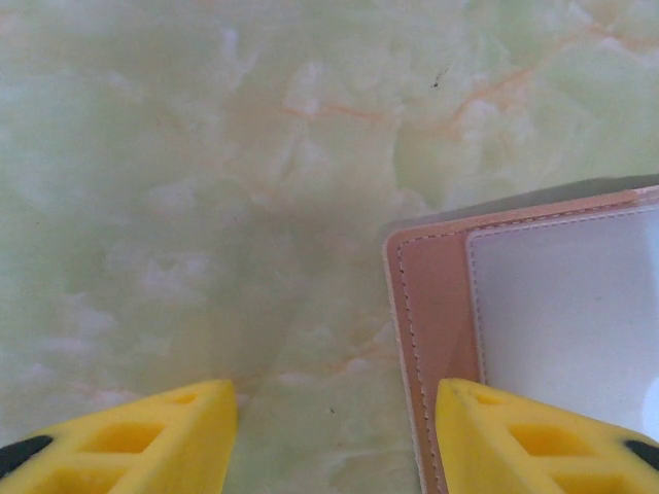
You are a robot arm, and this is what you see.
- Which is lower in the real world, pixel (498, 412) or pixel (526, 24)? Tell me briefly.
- Pixel (526, 24) is lower.
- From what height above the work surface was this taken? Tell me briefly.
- It's 9.3 cm up.
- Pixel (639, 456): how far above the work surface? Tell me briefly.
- Its height is 4.0 cm.
